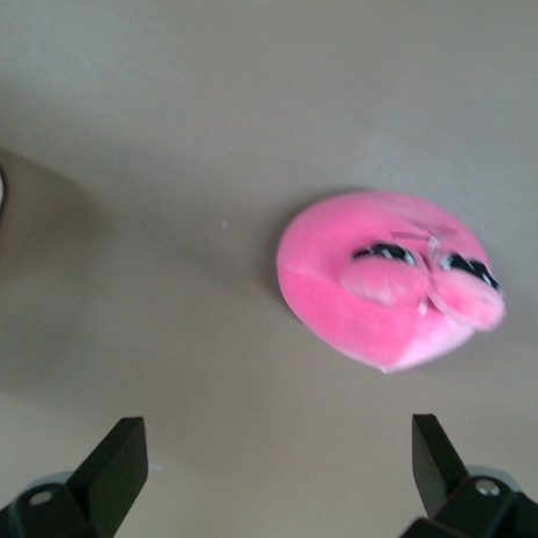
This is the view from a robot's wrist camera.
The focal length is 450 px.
The lateral correction needed for the toy near (x=385, y=276) is to the right.
Moving straight along its axis, the tool tip reaches the level of the toy near (x=385, y=276) after 13 cm.
In the gripper's frame, the toy near (x=385, y=276) sits relative to its pointing line, up or down, at 3 cm up.
